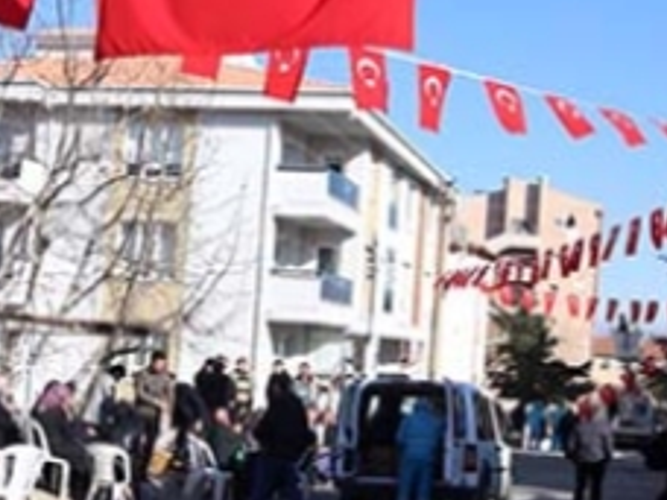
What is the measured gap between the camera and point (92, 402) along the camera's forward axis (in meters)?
24.0

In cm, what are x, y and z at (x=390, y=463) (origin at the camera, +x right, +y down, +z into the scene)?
(67, 250, 1920)

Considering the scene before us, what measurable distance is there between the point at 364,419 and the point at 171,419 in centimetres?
349

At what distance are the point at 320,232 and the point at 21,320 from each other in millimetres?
26479

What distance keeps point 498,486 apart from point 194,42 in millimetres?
13056

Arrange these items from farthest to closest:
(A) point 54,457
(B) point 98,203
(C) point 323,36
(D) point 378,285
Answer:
(D) point 378,285 → (B) point 98,203 → (A) point 54,457 → (C) point 323,36

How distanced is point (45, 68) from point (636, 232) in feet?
37.0

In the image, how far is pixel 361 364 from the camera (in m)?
55.6

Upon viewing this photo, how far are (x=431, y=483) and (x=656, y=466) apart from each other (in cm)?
825

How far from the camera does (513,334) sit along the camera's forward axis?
66.1m

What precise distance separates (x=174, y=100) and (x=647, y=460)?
23.4 m

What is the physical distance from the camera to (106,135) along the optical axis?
3001 cm

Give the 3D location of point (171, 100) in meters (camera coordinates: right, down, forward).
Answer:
(-3.23, -2.96, 32.64)

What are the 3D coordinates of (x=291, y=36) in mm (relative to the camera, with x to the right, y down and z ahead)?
(-224, -1124, 8661)

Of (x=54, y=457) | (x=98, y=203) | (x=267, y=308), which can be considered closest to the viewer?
(x=54, y=457)

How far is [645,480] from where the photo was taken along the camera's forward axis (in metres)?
33.4

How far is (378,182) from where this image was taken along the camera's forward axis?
5548 centimetres

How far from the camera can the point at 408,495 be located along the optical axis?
18.6 metres

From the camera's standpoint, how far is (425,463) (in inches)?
728

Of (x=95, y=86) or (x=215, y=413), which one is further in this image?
(x=95, y=86)

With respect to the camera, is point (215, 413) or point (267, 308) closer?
point (215, 413)

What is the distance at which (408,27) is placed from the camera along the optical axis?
28.2ft

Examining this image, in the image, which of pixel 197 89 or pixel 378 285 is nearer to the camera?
pixel 197 89
